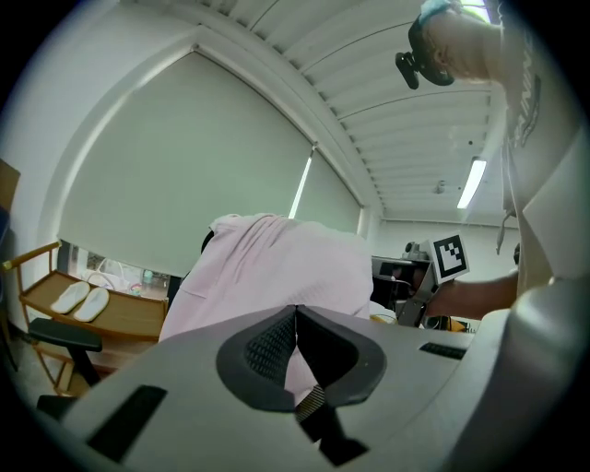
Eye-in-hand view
<question>Say the depth of point <305, 214>.</question>
<answer>Around 1.6 m.</answer>
<question>Of the two, point <348, 189> and point <182, 151>, which one is farther back?</question>
<answer>Point <348, 189>.</answer>
<question>How far is point <199, 129> from where the picture was taken?</question>
<answer>Around 0.8 m.</answer>
<question>distance camera point <392, 183></question>
<answer>Around 2.3 m.</answer>
<question>Does the camera see point <407, 268> at a greater distance than point <382, 228>? (Y/N)</question>
<answer>N.</answer>
<question>What's the as-the-crow-flies distance from point <382, 228> to point <182, 151>?</question>
<answer>Around 4.0 m.</answer>
